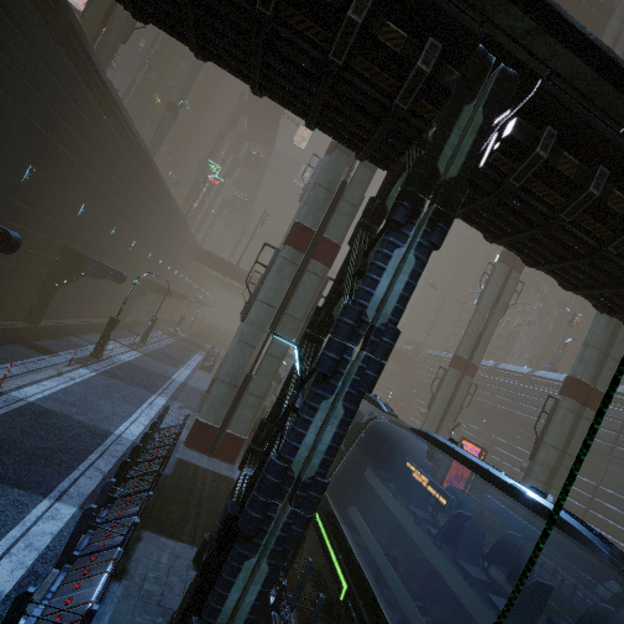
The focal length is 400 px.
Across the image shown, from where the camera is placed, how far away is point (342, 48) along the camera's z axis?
6.79m

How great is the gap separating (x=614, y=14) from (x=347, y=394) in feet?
142

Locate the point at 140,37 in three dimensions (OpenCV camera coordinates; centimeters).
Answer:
(-1777, -2851, 4422)

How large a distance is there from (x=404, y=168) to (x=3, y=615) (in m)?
10.5

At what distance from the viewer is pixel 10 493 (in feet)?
28.8

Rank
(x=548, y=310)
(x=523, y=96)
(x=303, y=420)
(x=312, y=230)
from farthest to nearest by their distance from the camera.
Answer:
(x=548, y=310)
(x=312, y=230)
(x=523, y=96)
(x=303, y=420)

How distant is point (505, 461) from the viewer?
36.4 metres

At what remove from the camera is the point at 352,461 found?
11.3 metres

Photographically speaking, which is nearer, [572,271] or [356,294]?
[356,294]

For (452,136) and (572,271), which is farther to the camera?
(572,271)

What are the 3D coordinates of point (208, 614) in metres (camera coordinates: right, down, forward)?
(-1.74, 5.12, 6.49)

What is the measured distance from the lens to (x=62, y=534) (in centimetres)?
823

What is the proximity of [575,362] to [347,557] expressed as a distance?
55.5ft

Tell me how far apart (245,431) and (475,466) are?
10.5 m

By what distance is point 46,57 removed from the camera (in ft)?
52.8

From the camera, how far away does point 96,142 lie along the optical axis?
2227 cm

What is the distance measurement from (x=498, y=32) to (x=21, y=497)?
13.3 metres

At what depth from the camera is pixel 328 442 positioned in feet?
22.5

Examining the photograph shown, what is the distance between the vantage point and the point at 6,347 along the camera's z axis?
17.9 meters

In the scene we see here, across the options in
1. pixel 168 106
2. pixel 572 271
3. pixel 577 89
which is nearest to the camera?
pixel 577 89

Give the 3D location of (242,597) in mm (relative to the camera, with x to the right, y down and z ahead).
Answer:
(-1198, 4999, 6707)

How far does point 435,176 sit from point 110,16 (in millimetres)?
27627

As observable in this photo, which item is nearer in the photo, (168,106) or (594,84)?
(594,84)
